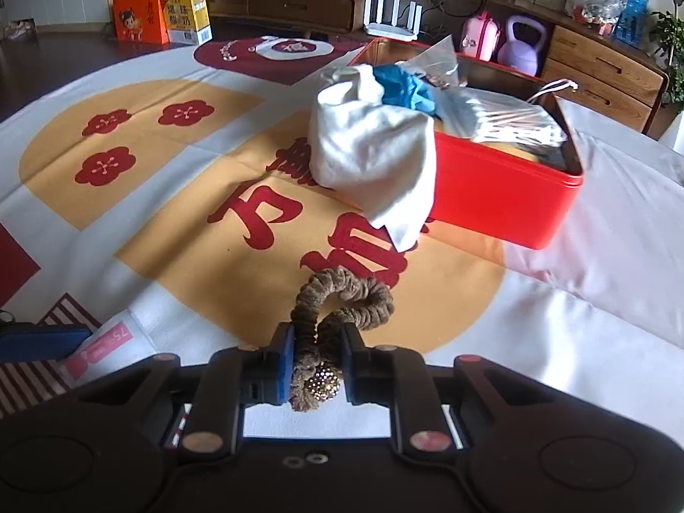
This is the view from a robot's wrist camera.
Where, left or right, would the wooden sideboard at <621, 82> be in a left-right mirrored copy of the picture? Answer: left
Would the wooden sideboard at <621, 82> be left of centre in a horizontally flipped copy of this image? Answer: yes
